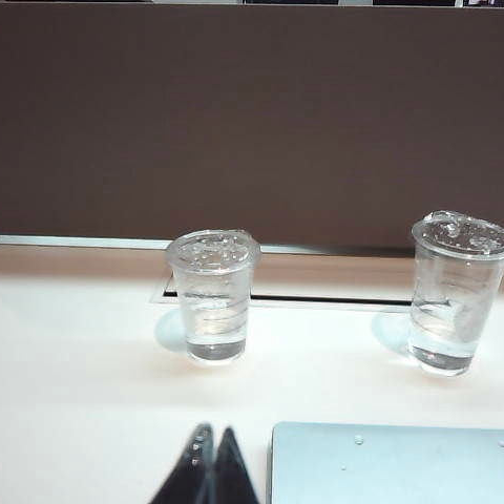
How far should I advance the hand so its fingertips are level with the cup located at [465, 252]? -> 309 millimeters
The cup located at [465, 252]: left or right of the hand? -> right
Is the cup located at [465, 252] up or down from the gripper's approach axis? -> down
